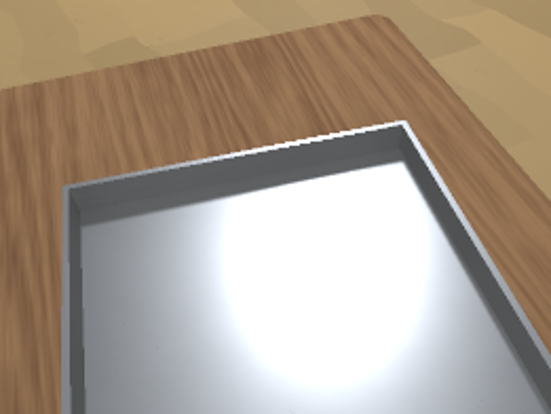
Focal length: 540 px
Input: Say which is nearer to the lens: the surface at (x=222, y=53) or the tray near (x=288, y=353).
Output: the tray near (x=288, y=353)
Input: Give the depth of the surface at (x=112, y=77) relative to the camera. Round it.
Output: roughly 49 cm
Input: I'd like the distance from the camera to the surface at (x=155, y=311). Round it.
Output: roughly 31 cm
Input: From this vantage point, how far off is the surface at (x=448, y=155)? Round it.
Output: roughly 39 cm
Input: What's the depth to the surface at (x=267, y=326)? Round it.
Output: roughly 29 cm
